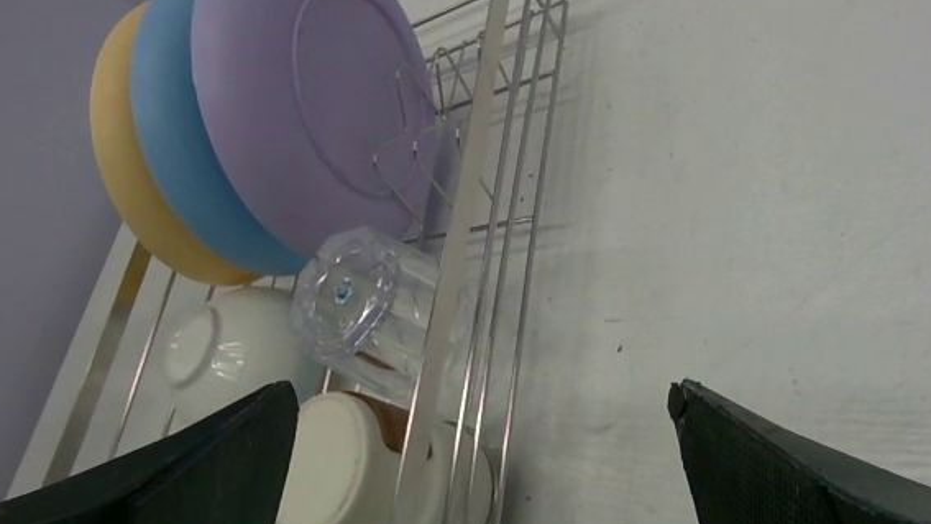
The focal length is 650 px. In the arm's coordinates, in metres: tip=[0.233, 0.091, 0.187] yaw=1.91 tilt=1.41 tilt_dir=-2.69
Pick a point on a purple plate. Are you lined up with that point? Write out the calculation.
Purple plate: at (302, 36)
Going straight down, the gripper lands at: (728, 498)
Gap right in the picture ≈ -0.126 m
Gap up in the picture ≈ 0.219 m
Picture right, in the arm's axes = (cos(yaw), sin(yaw)) = (cos(1.91), sin(1.91)) = (-0.333, 0.943)
Picture up, in the arm's axes = (-sin(yaw), cos(yaw)) = (-0.943, -0.333)
Move = gap right × picture right + gap up × picture up = -0.126 × (-0.333, 0.943) + 0.219 × (-0.943, -0.333) = (-0.165, -0.192) m
Goal = tip + move = (0.233, 0.091) + (-0.165, -0.192) = (0.068, -0.101) m
Length of the move = √((-0.165)² + (-0.192)²) = 0.253 m
Lined up (within 0.02 m)? 0.253 ≥ 0.02, so no
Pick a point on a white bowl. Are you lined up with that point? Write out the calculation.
White bowl: at (237, 345)
Going straight down, the gripper lands at: (728, 498)
Gap right in the picture ≈ -0.254 m
Gap up in the picture ≈ 0.108 m
Picture right, in the arm's axes = (cos(yaw), sin(yaw)) = (cos(1.91), sin(1.91)) = (-0.333, 0.943)
Picture up, in the arm's axes = (-sin(yaw), cos(yaw)) = (-0.943, -0.333)
Move = gap right × picture right + gap up × picture up = -0.254 × (-0.333, 0.943) + 0.108 × (-0.943, -0.333) = (-0.017, -0.275) m
Goal = tip + move = (0.233, 0.091) + (-0.017, -0.275) = (0.216, -0.184) m
Length of the move = √((-0.017)² + (-0.275)²) = 0.276 m
Lined up (within 0.02 m)? 0.276 ≥ 0.02, so no
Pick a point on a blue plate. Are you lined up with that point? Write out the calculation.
Blue plate: at (194, 184)
Going straight down, the gripper lands at: (728, 498)
Gap right in the picture ≈ -0.203 m
Gap up in the picture ≈ 0.161 m
Picture right, in the arm's axes = (cos(yaw), sin(yaw)) = (cos(1.91), sin(1.91)) = (-0.333, 0.943)
Picture up, in the arm's axes = (-sin(yaw), cos(yaw)) = (-0.943, -0.333)
Move = gap right × picture right + gap up × picture up = -0.203 × (-0.333, 0.943) + 0.161 × (-0.943, -0.333) = (-0.084, -0.245) m
Goal = tip + move = (0.233, 0.091) + (-0.084, -0.245) = (0.149, -0.154) m
Length of the move = √((-0.084)² + (-0.245)²) = 0.259 m
Lined up (within 0.02 m)? 0.259 ≥ 0.02, so no
